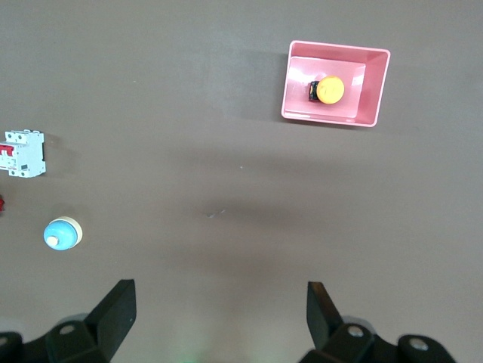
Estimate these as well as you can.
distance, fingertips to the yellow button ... 346mm
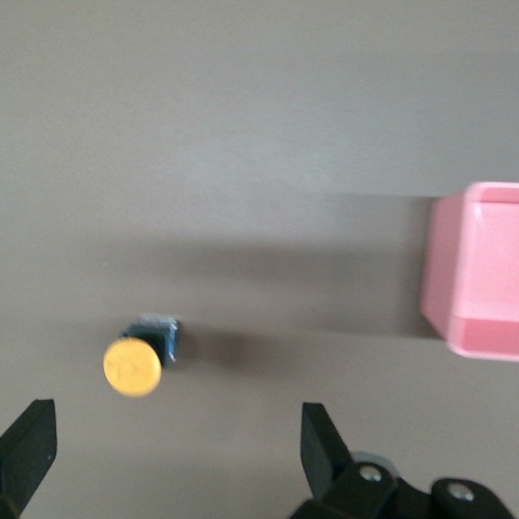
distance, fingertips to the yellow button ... 119mm
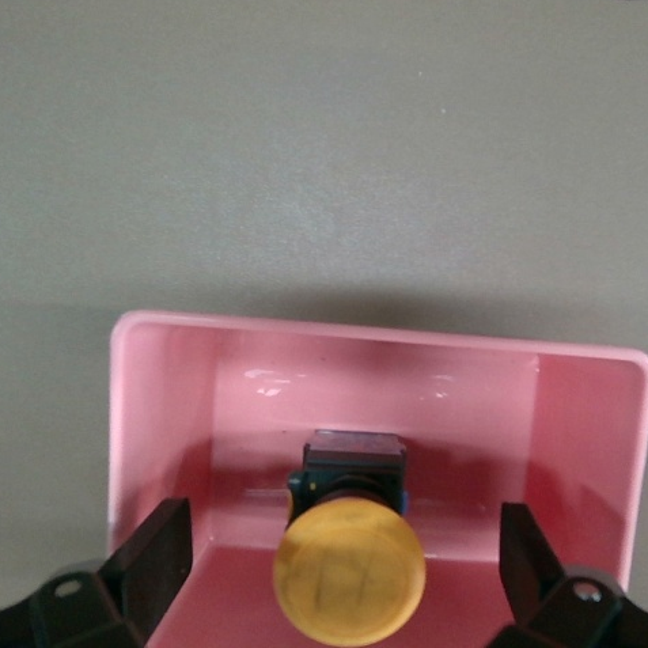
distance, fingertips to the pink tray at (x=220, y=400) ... 74mm
